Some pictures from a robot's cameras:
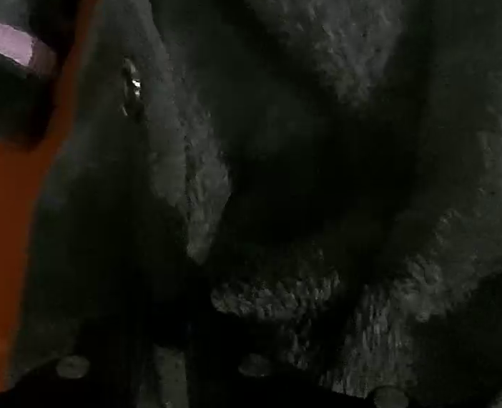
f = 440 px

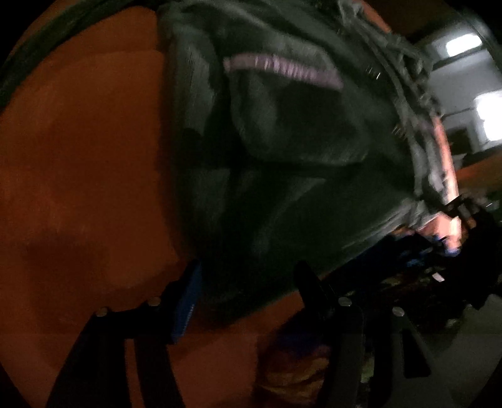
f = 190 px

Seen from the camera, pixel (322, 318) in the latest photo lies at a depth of 7.2 centimeters.
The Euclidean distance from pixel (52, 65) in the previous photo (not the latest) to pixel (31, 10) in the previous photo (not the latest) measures 3.3 centimeters.
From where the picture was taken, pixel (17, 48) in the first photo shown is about 18.8 centimeters away.
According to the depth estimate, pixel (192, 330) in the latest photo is 11.2 centimeters from the camera.
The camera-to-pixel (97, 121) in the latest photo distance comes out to 9.0 centimeters.
